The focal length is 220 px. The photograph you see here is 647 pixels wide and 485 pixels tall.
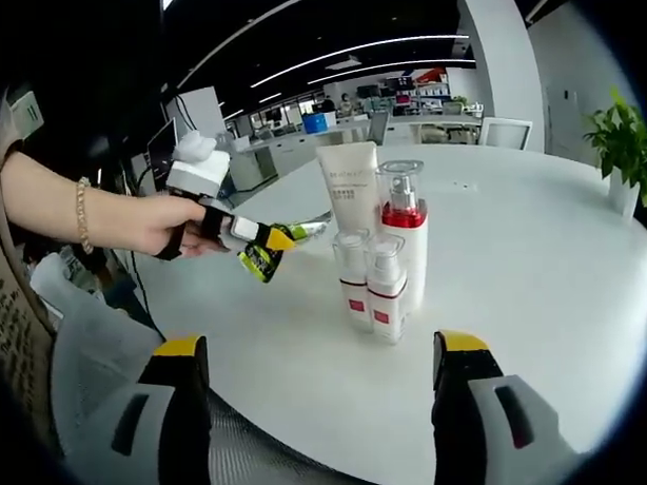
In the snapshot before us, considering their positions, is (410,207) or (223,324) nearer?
(410,207)

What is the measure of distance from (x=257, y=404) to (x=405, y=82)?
5279mm

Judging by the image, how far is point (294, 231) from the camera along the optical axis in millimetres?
303

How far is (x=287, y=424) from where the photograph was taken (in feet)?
0.510

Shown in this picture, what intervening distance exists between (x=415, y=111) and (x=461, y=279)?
16.484ft

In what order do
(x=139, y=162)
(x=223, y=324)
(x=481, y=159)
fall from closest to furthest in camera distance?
(x=223, y=324)
(x=481, y=159)
(x=139, y=162)

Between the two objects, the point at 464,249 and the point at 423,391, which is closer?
the point at 423,391

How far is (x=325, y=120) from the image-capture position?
268.6 centimetres

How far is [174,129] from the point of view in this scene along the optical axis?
0.486 m

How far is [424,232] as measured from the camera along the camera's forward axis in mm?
179

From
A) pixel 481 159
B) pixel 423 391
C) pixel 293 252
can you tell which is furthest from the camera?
pixel 481 159

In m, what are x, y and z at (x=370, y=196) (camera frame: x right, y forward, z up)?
(0.042, 0.194, 0.041)

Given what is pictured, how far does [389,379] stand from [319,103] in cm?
589.6

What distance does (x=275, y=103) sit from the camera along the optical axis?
4.810 metres

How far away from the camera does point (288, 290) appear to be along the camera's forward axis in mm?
323

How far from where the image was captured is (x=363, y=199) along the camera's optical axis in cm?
19.8

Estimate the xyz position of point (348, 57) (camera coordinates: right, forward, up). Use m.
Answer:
(0.624, 3.988, 4.491)

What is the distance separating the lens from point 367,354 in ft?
0.677

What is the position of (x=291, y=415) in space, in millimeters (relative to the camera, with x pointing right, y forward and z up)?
(-30, 163, -166)

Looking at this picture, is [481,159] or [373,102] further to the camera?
[373,102]

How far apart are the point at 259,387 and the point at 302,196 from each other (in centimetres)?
54.2

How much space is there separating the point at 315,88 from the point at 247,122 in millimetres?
1986

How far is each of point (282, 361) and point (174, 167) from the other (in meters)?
0.247
